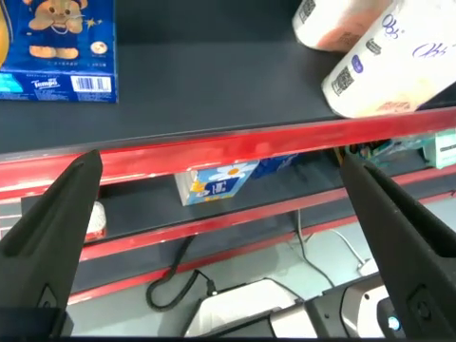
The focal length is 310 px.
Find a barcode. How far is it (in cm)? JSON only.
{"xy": [85, 84], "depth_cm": 32.6}
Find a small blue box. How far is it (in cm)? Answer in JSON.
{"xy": [28, 48], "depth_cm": 31.0}
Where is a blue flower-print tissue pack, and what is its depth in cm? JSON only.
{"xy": [210, 184], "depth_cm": 67.9}
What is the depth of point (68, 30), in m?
0.329
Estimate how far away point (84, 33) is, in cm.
33.1
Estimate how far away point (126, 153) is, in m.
0.345
